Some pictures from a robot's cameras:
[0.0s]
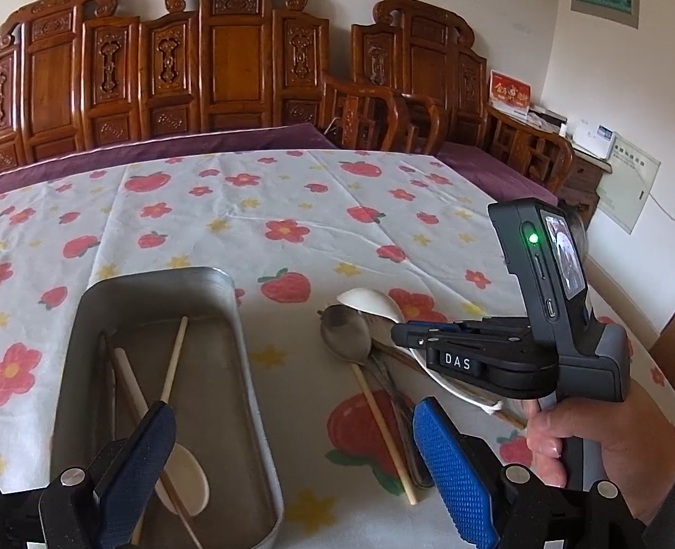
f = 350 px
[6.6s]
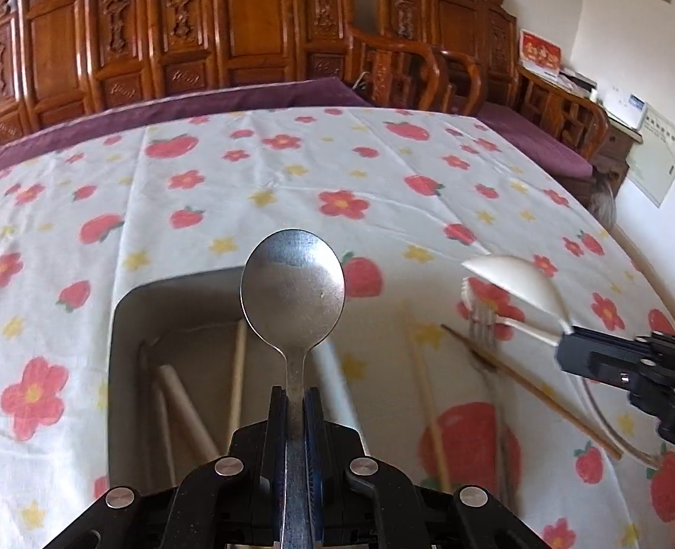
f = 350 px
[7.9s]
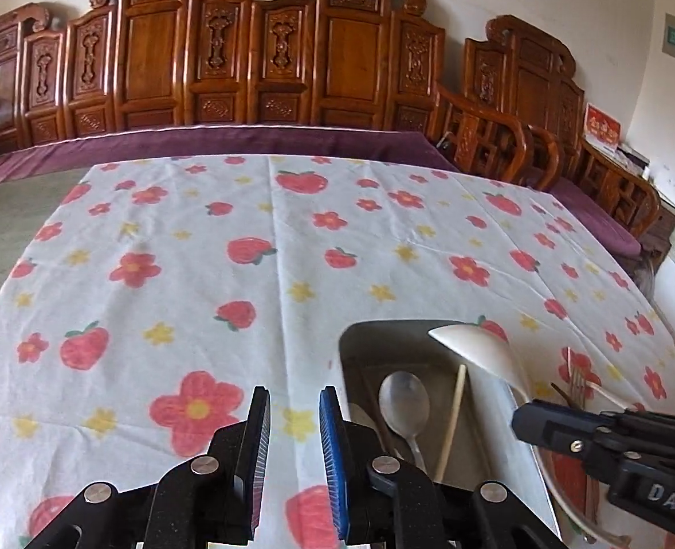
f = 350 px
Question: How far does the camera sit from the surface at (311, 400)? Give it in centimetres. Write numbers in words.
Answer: Twenty-five centimetres.

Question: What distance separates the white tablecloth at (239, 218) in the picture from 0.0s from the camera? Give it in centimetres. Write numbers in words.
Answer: Forty-four centimetres.

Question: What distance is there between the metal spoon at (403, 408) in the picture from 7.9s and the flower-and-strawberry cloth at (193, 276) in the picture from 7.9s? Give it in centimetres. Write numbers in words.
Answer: Twenty-four centimetres.

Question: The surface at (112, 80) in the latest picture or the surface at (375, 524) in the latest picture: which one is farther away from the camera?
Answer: The surface at (112, 80) in the latest picture.

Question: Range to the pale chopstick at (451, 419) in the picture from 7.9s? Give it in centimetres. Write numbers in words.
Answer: Twenty-five centimetres.

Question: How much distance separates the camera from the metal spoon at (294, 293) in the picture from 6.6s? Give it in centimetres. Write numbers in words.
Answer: Fifteen centimetres.

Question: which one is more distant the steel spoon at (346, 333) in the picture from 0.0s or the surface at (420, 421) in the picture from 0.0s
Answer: The steel spoon at (346, 333) in the picture from 0.0s.

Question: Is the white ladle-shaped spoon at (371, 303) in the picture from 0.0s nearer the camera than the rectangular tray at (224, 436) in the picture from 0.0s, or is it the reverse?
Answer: The rectangular tray.

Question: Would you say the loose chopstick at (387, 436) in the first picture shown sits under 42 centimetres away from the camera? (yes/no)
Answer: Yes.

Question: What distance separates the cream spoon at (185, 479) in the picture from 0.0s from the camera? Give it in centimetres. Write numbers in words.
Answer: Sixteen centimetres.

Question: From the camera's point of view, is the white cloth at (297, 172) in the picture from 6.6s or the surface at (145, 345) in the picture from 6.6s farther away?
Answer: The white cloth at (297, 172) in the picture from 6.6s.

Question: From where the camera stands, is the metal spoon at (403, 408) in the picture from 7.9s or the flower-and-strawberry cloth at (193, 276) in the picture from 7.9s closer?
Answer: The metal spoon.

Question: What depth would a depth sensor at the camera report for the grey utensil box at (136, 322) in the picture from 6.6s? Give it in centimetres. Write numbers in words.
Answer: Twenty centimetres.

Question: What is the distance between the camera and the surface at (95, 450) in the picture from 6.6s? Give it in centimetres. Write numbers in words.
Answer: Sixteen centimetres.

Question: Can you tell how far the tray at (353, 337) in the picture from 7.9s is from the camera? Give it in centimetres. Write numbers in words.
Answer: Twenty-five centimetres.

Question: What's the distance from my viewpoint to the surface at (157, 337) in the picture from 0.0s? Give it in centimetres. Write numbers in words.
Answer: Twenty-six centimetres.

